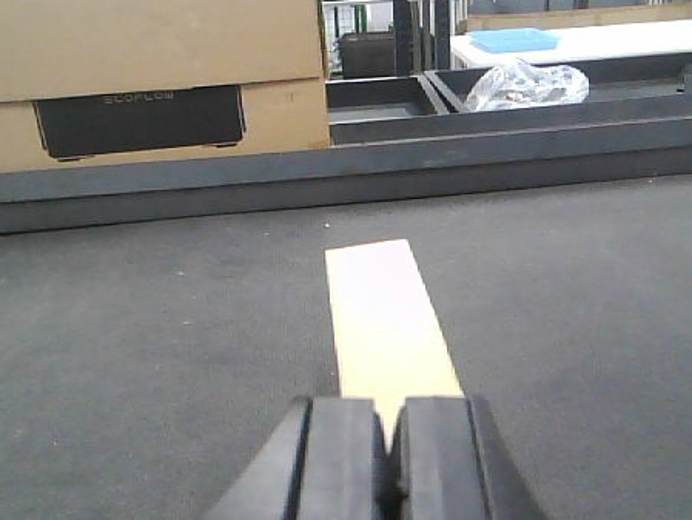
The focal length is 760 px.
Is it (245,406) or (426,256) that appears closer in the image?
(245,406)

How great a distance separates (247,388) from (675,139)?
679 millimetres

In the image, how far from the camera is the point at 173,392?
2.016 ft

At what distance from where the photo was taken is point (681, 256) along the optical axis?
77.1cm

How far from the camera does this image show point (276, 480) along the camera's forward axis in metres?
0.094

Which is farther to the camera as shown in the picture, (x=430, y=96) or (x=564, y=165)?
(x=430, y=96)

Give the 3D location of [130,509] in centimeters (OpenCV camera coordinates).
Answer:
(-13.6, 15.8, 49.8)

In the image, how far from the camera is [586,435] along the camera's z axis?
526 mm

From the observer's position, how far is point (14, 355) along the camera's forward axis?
687mm

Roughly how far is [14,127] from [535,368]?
0.676 m

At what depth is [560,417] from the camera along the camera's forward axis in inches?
21.56

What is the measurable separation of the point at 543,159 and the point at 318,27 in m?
0.335

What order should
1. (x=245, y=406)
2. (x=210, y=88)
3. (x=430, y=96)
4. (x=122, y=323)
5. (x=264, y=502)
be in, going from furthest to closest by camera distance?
(x=430, y=96)
(x=210, y=88)
(x=122, y=323)
(x=245, y=406)
(x=264, y=502)

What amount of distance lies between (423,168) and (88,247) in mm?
418

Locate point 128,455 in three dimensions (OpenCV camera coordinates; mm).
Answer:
(-151, 136, 547)

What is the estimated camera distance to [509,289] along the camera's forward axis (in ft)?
2.412

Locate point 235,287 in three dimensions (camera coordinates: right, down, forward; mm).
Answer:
(-112, 28, 778)

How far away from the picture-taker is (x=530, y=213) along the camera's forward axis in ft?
3.002

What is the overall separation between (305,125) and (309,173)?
6.4 cm

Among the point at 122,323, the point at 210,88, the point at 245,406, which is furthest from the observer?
the point at 210,88

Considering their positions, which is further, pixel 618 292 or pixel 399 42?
pixel 399 42

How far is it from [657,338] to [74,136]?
0.699 meters

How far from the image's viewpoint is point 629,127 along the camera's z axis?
96.3 cm
